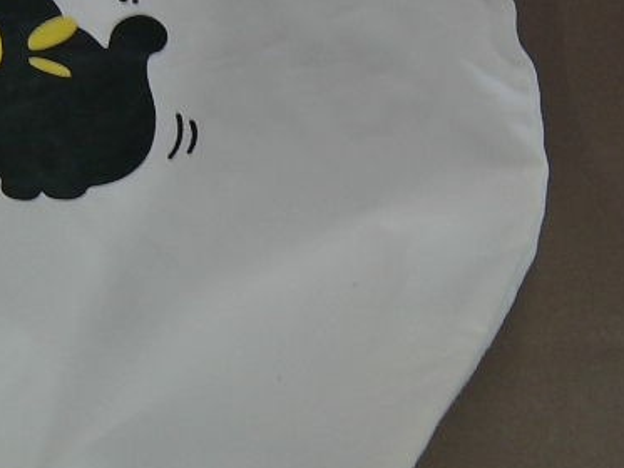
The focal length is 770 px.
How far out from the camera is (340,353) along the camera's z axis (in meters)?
0.318

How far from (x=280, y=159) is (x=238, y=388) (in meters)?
0.100

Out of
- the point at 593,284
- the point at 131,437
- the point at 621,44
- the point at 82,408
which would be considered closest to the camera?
the point at 621,44

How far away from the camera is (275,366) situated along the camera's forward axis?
326 mm

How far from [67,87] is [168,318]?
0.118 m

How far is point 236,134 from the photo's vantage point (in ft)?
1.126

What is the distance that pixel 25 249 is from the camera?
1.257 ft

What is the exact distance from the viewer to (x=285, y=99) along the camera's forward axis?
1.095 ft

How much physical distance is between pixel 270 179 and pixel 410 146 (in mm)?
64

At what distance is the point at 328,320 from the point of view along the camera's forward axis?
1.061 ft

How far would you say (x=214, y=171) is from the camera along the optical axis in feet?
1.145

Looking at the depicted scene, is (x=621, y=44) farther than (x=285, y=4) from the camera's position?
No

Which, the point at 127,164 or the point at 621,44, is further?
the point at 127,164

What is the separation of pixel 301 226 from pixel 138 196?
0.082 metres

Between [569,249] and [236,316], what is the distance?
0.143m

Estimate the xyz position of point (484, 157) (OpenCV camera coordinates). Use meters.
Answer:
(0.070, -0.031, 0.317)

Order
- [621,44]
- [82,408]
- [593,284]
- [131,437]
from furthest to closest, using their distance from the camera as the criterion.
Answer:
[82,408]
[131,437]
[593,284]
[621,44]

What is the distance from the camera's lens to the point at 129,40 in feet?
1.130

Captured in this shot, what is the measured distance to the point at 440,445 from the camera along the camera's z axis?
354mm

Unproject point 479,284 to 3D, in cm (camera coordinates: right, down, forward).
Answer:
(6.7, 2.0, 31.3)

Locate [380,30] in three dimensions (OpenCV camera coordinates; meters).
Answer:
(0.028, -0.084, 0.316)

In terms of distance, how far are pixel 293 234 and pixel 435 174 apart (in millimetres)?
67
